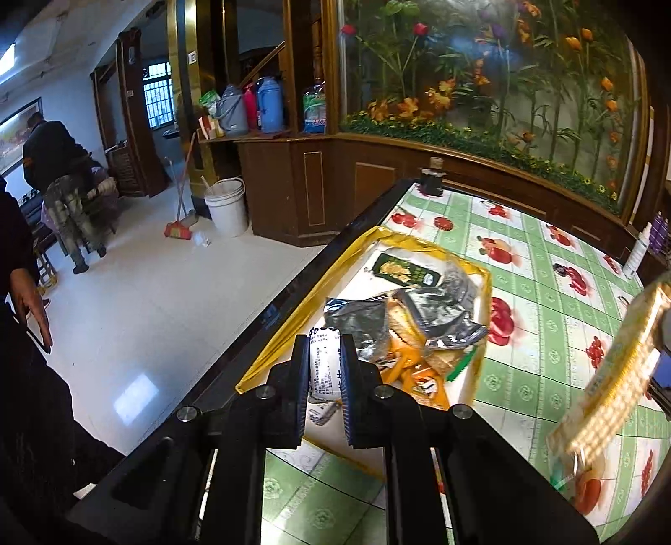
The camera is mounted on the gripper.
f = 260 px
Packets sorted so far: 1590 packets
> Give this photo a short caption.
Gripper reaching for packets on a fruit-patterned tablecloth
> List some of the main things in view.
Gripper, tray, snack packets, tablecloth, bucket, broom, floral panel, people
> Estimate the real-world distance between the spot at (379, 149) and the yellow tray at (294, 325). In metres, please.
1.25 meters
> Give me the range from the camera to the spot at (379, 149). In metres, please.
1.22 meters
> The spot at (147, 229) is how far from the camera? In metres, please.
2.16 meters
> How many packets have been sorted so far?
So far, 1590 packets have been sorted.
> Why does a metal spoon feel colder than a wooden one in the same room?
Metal conducts heat away from your hand faster than wood does.
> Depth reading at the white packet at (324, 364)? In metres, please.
0.11 meters
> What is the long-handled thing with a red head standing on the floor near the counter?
A broom
